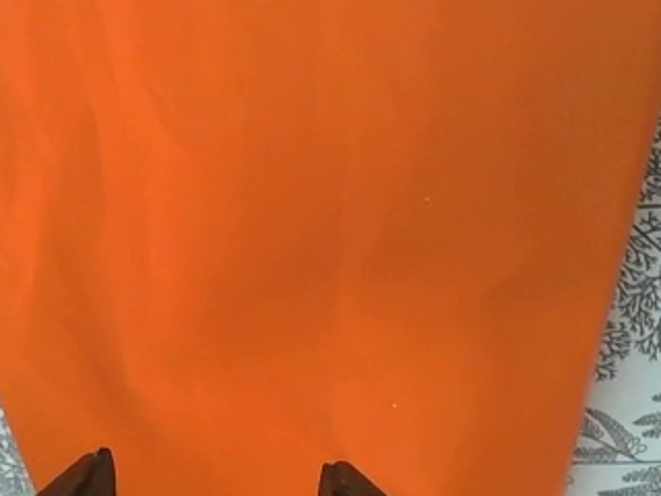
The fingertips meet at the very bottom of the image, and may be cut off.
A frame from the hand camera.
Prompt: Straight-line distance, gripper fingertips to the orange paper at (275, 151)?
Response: 72 mm

